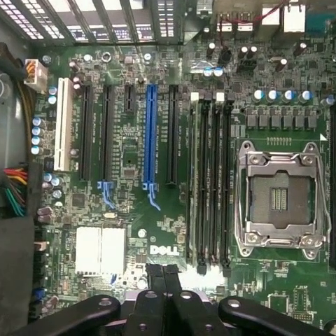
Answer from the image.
So how far away from us is the motherboard near (136,210) in this picture? No need to be exact.
25 cm.
Which one is more distant from the lens: pixel (254,57) or pixel (26,298)?
Pixel (254,57).
For this image, determine the depth of pixel (105,72). No need to be exact.
26 cm.
distance camera pixel (128,252)
No need to be exact.
25 cm.
Now find how far pixel (254,57) is from the motherboard near (136,210). No need to be exact.
18 cm.
What's the distance to pixel (229,153) from the camera position? No need to be exact.
25 cm.
If I drew a straight line from pixel (128,252) to pixel (28,270), how long would it be? No need to be exact.
9 cm.
